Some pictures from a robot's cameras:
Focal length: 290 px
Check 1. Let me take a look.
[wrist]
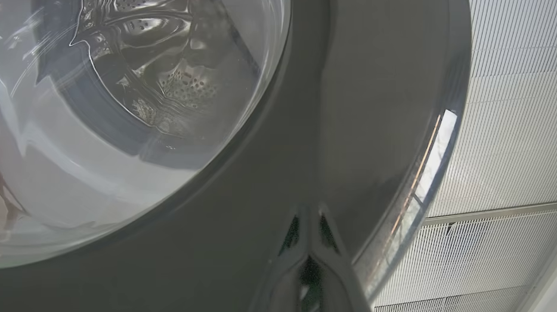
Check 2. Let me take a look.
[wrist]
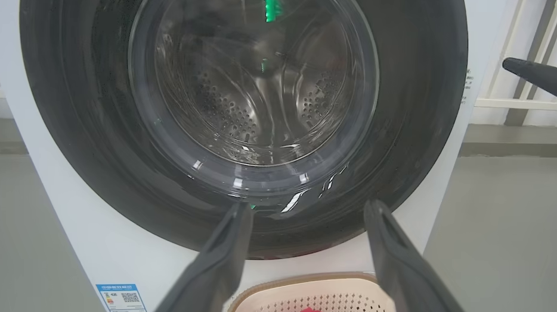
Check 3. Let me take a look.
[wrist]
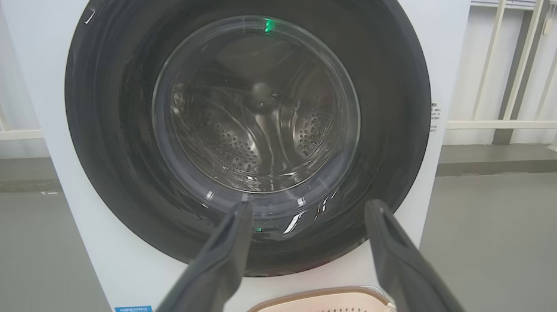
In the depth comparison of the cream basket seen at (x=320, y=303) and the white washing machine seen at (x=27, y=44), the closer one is the white washing machine.
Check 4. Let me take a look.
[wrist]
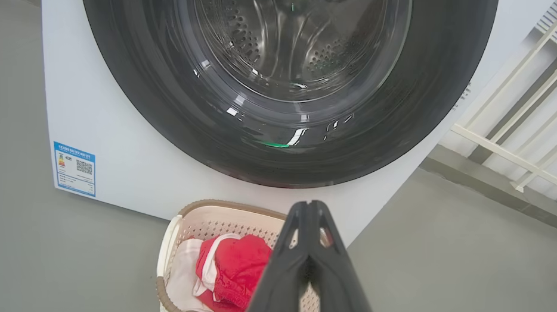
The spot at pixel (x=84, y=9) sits 0.4 m from the camera.
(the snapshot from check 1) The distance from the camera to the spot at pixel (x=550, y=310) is 1.8 m.
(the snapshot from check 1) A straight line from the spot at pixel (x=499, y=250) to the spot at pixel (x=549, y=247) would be 0.4 m long.
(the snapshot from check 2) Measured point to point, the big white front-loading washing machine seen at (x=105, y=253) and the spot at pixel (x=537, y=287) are 0.9 m apart.
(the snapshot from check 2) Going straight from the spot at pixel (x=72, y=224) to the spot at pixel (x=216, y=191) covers 0.2 m.
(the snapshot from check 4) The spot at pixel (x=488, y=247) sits 1.1 m from the camera.
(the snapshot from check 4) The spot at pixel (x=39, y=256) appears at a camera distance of 0.5 m.
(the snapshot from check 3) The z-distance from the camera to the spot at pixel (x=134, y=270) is 0.5 m.
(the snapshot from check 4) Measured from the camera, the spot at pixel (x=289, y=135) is 0.5 m away.
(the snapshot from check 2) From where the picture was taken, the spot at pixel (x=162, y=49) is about 0.4 m away.
